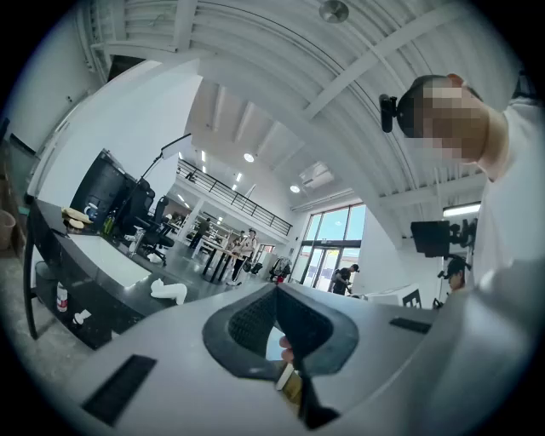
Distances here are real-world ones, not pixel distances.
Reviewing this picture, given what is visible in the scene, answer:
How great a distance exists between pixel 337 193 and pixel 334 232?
1701 millimetres

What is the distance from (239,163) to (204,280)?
6.033 meters

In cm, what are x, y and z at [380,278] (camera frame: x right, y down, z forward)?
(283.8, 160.1, 269.4)

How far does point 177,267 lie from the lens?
2126mm

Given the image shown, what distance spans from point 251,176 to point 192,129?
4.288 m

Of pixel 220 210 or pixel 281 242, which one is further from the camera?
pixel 281 242

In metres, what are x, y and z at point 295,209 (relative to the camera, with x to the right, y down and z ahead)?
(1.227, -0.514, 7.362)

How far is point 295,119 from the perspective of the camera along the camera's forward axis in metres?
1.229

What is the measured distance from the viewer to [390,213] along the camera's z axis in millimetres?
2036

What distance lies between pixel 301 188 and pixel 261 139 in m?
3.414

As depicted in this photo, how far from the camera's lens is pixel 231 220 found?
667.9 cm

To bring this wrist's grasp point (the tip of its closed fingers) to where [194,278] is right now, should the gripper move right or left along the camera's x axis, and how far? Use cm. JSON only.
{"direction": "left", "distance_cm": 158.6}

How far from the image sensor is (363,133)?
47.29 inches

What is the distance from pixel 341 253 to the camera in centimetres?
446.9

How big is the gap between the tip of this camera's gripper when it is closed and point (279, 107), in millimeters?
1651

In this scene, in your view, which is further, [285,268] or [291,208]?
[291,208]

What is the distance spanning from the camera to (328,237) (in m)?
5.389

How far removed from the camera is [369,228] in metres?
3.686

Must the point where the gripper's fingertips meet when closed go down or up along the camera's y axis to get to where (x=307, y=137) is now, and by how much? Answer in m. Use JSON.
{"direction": "up", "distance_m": 1.040}

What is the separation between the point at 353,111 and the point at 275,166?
6103 millimetres

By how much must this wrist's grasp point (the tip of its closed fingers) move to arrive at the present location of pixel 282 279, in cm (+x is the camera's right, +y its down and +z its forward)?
(35.2, 288.6, 570.0)

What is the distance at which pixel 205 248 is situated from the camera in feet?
18.128

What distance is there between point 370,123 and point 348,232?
4338mm

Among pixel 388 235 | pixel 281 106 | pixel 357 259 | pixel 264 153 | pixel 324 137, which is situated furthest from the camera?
pixel 264 153

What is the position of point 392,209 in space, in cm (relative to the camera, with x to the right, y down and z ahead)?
(220.5, -18.1, 188.9)

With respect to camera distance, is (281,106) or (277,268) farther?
(277,268)

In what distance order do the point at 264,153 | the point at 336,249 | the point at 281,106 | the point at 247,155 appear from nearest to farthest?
the point at 281,106 → the point at 336,249 → the point at 247,155 → the point at 264,153
